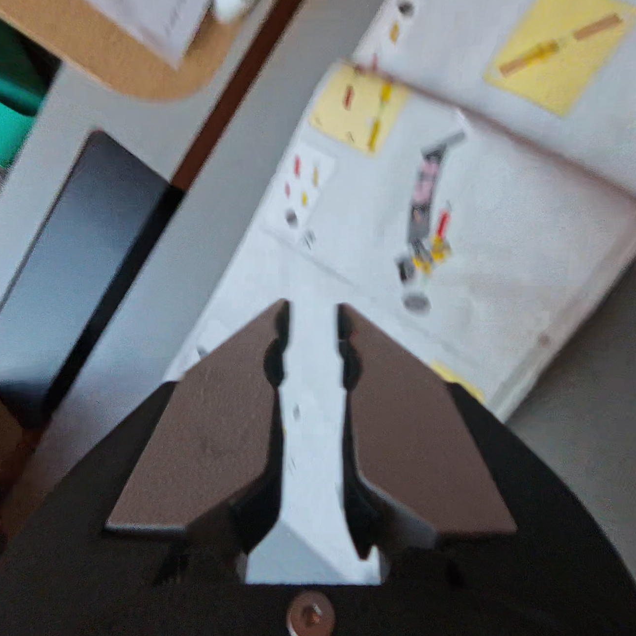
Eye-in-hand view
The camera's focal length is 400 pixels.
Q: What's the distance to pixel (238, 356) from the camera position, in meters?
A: Approximately 0.102 meters.
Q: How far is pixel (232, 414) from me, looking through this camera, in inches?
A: About 3.3 inches.
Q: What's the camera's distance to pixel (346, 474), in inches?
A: Approximately 2.9 inches.
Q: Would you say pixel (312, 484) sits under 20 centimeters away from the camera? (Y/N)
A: N
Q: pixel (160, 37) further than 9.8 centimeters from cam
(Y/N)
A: Y
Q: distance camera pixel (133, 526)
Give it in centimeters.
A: I'd say 6.1 centimeters.
